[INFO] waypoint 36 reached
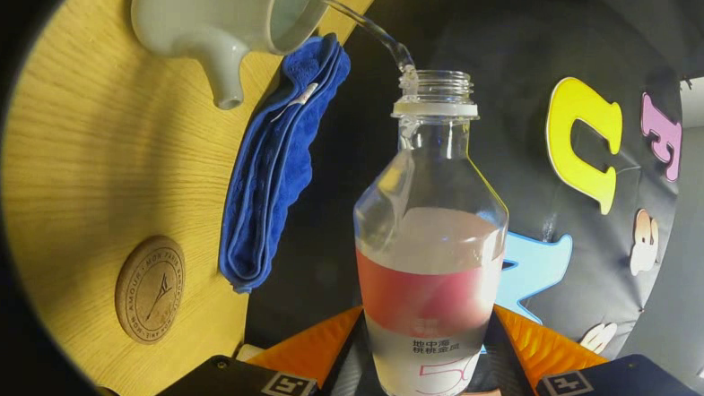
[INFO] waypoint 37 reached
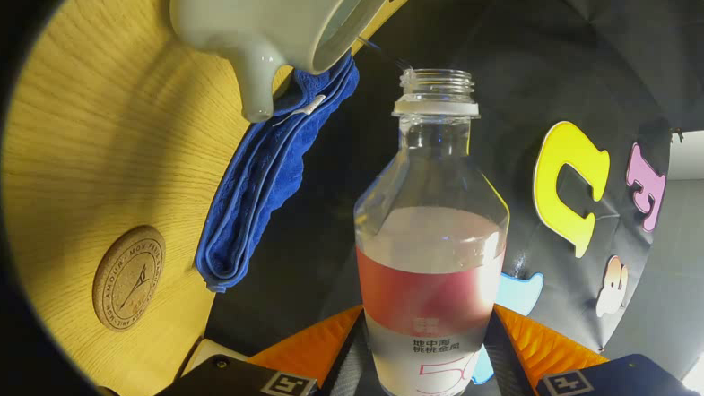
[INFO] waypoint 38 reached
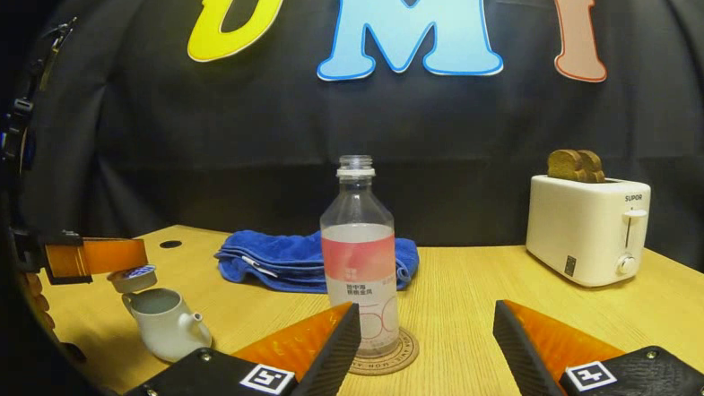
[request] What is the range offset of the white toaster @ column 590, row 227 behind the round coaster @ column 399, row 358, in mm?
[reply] ~35 mm
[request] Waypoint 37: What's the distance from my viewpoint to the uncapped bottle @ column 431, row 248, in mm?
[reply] ~81 mm
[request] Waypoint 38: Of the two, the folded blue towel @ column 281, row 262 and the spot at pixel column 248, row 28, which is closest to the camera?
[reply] The folded blue towel @ column 281, row 262
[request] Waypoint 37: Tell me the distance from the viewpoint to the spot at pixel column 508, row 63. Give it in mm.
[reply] ~486 mm
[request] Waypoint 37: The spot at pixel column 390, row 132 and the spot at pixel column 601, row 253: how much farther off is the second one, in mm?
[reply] ~83 mm
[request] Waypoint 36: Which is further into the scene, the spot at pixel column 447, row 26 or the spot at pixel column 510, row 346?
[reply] The spot at pixel column 447, row 26
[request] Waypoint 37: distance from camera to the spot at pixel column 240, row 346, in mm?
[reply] ~435 mm
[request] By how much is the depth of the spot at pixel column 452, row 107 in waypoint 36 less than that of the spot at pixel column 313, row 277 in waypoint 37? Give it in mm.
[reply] 370 mm
